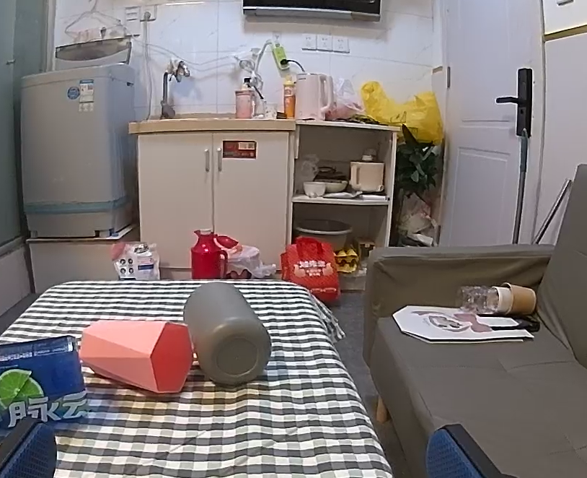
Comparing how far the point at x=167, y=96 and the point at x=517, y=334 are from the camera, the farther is the point at x=167, y=96.
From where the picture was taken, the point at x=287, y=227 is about 207 cm away.
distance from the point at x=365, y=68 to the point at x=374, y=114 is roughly 32 cm
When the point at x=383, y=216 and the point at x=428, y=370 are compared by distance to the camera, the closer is the point at x=428, y=370.
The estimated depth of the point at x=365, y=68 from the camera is 231 cm.
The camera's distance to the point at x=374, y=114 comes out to 220 cm.
